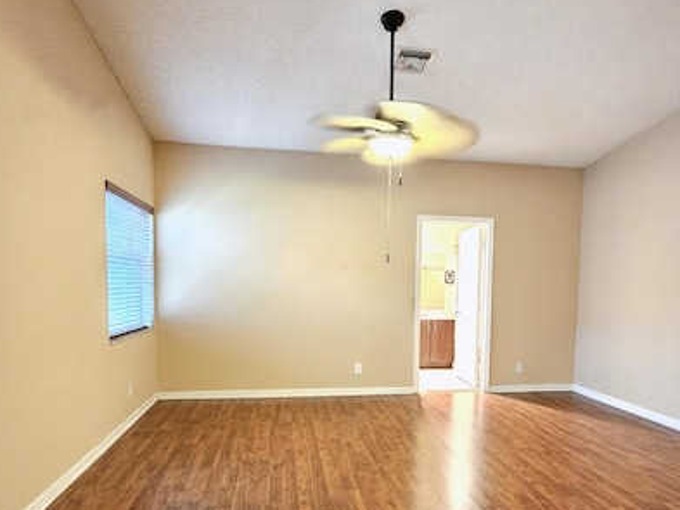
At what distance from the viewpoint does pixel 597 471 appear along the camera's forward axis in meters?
2.81

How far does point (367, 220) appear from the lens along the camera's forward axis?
199 inches

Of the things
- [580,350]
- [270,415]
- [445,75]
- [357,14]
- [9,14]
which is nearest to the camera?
[9,14]

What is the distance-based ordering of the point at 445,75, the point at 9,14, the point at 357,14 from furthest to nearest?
the point at 445,75, the point at 357,14, the point at 9,14

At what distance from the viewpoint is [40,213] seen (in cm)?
252

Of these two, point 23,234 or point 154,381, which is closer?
point 23,234

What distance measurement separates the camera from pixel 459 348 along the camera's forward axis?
603 centimetres

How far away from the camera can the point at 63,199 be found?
9.13ft

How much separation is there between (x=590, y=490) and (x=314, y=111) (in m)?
3.61

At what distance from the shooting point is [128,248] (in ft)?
13.4

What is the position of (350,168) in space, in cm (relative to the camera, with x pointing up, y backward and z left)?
(92, -507, -14)

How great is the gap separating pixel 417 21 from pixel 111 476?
3.52 meters

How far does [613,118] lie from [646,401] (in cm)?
271

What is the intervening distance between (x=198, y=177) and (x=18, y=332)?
2891 millimetres

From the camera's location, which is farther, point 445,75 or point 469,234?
point 469,234

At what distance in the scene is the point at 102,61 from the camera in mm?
3465

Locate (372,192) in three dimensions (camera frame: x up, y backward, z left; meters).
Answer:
(0.66, -5.07, -0.39)

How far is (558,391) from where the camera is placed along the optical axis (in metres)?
5.08

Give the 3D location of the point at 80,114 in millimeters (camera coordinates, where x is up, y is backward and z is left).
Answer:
(868, -3066, 1656)

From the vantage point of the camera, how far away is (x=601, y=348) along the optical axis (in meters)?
4.72

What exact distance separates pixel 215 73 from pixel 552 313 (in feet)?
14.5

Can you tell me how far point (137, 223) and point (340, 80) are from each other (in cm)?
230

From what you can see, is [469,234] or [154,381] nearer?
[154,381]
